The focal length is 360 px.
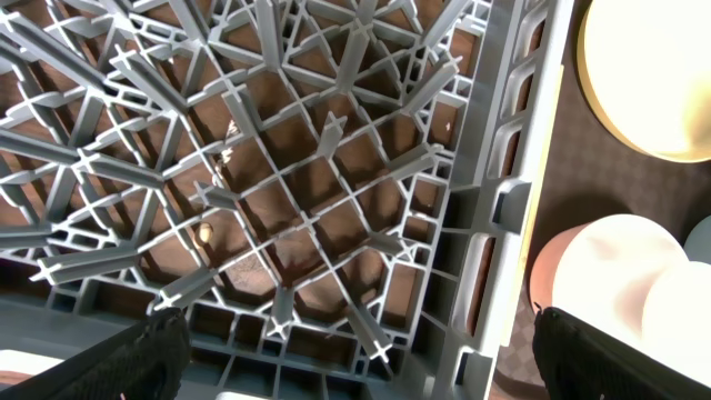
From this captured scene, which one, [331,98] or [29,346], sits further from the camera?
[331,98]

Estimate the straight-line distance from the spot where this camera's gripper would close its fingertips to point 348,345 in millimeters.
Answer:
187

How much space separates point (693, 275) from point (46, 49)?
384 millimetres

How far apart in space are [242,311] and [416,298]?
0.414 feet

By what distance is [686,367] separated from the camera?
0.665 feet

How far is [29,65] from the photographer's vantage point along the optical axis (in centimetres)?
24.7

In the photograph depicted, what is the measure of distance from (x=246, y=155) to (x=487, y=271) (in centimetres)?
18.2

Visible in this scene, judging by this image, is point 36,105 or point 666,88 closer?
point 36,105

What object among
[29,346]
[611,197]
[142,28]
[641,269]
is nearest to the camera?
[29,346]

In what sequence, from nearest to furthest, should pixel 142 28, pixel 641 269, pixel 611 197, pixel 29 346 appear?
pixel 29 346, pixel 641 269, pixel 142 28, pixel 611 197

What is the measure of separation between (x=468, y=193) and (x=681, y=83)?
0.825 ft

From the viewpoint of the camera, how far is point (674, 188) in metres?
0.322

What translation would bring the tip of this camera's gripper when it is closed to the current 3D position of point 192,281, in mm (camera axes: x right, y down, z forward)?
(-100, 15, 124)

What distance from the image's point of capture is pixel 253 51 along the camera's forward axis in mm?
267

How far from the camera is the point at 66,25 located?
0.237m

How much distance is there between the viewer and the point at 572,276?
243mm

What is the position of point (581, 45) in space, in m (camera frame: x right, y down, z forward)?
(0.183, -0.128, 0.293)

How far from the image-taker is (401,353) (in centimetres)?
26.5

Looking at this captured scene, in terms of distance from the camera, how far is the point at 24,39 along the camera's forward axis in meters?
0.179

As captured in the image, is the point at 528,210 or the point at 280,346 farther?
the point at 280,346

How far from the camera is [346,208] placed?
0.273m

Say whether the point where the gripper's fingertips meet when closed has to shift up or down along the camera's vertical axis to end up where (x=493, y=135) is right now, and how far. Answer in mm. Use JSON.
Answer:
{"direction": "up", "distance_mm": 77}

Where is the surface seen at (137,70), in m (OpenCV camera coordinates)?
(-0.113, -0.067, 0.183)

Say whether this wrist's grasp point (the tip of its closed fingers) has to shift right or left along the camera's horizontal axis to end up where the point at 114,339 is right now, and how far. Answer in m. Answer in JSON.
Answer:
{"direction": "left", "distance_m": 0.048}

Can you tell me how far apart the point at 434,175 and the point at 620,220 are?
13.4 cm

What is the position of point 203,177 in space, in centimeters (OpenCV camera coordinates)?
(-11.1, -1.7, 25.8)

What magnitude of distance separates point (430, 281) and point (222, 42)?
23.2 centimetres
